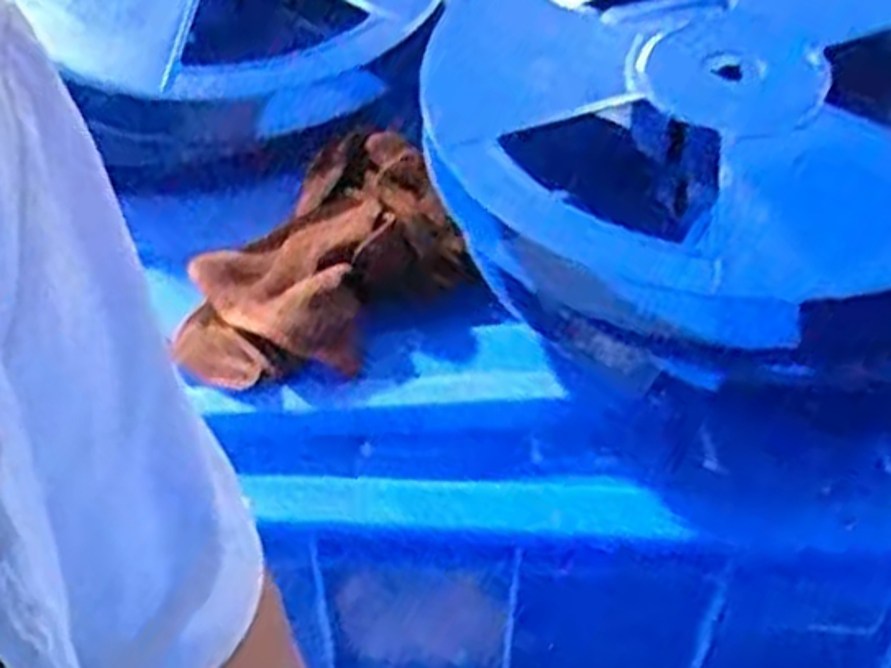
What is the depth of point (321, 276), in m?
0.69
